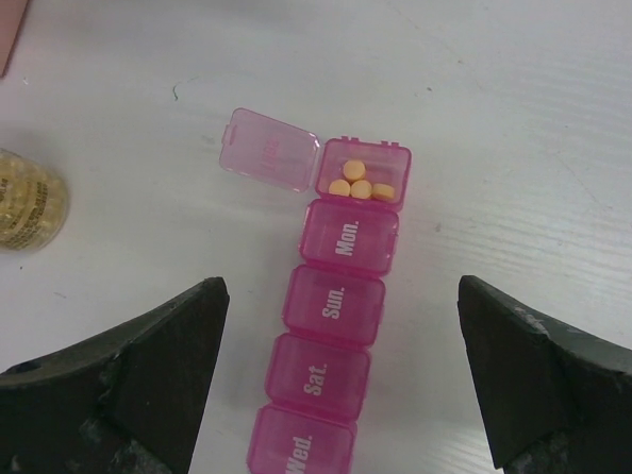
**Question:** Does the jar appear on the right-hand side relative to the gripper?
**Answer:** no

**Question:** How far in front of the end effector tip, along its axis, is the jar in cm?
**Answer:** 6.3 cm along the approach axis.

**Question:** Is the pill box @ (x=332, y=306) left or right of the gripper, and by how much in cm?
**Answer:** It's 0.3 cm to the left.

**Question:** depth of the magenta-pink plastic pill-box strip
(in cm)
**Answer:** About 15.9 cm from the camera.

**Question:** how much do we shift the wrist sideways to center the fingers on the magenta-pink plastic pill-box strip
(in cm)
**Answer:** Best guess: 0.9 cm to the left.

